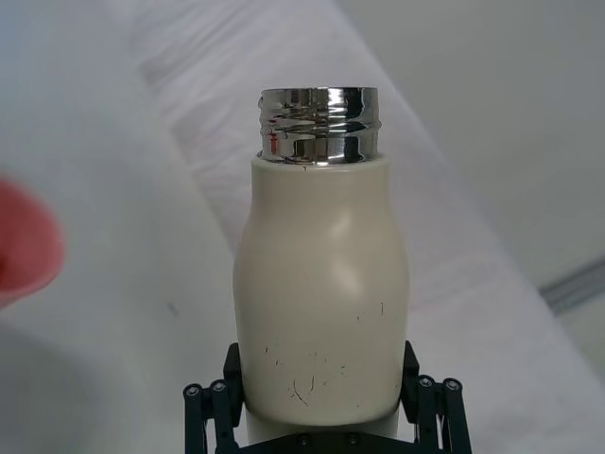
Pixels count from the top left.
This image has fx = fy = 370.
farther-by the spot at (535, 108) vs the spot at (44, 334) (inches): 17.3
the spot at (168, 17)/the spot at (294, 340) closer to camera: spot at (294, 340)
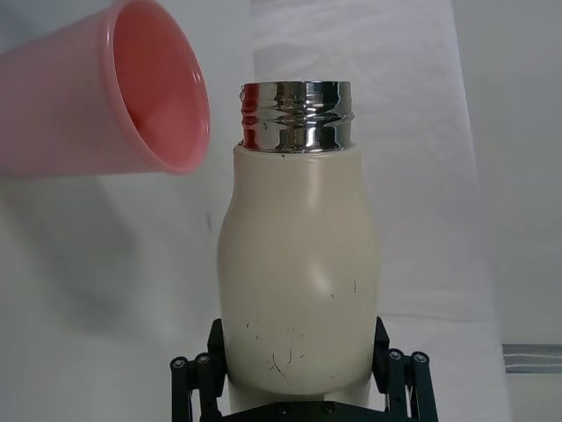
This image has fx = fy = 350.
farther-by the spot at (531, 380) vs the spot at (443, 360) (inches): 6.5
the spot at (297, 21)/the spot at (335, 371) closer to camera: spot at (335, 371)
